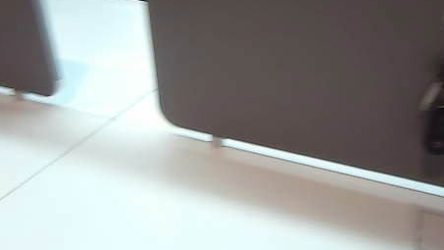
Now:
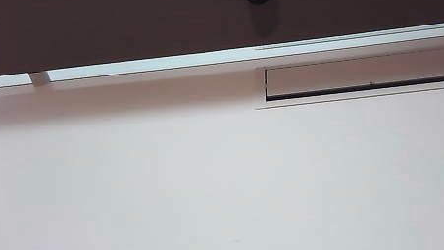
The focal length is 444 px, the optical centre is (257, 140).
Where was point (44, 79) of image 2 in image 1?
[219, 142]
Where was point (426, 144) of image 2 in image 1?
out of view
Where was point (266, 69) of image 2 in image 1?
[424, 210]
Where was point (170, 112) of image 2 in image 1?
[325, 231]
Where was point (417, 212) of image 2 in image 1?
out of view
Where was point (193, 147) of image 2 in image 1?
out of view
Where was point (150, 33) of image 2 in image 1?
[325, 140]
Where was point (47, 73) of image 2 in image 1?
[226, 140]
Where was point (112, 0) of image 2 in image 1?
[303, 106]
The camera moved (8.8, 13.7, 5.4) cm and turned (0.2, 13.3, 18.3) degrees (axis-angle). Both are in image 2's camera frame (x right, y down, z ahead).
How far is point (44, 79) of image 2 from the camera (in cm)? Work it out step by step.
Match in image 1: (219, 142)
Lens distortion: small
Corrected for the turn = (219, 142) rotated by (-0.2, -13.3, -18.3) degrees = (116, 173)
Shift in y = 173 - 79 = 94 px
Pixels from centre = 173 - 140 = 33 px
Depth = (focal length * move down - pixels from centre * move ahead) / shift = (444 * 13.7 - 33 * 5.4) / 94 = (6082.8 - 178.2) / 94 = 5904.6 / 94 = 62.8 cm
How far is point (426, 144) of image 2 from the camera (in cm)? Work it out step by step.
Match in image 1: out of view, so can't triangulate
Depth ~ 39.2 cm
